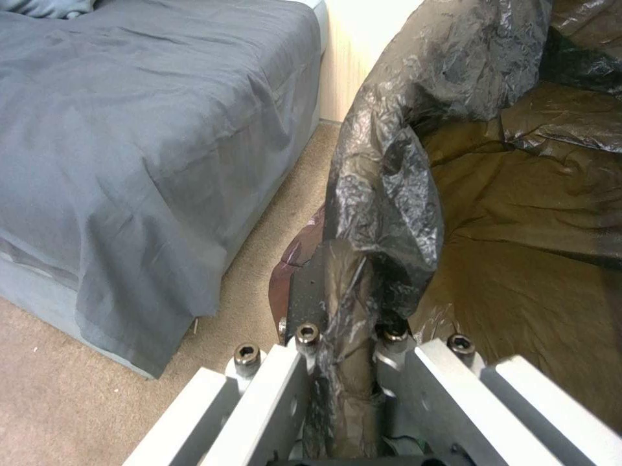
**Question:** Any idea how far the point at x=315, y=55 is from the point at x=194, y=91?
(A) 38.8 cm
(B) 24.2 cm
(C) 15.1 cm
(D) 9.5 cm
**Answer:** A

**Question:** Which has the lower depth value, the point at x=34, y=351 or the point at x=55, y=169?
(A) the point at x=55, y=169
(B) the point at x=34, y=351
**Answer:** A

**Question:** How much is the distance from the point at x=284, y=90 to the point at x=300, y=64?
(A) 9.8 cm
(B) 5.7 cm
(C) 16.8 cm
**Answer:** A

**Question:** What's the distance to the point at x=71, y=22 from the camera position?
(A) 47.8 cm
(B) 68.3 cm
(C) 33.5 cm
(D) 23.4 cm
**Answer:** B

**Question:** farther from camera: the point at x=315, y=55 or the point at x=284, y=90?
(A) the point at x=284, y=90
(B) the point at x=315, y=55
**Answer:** B

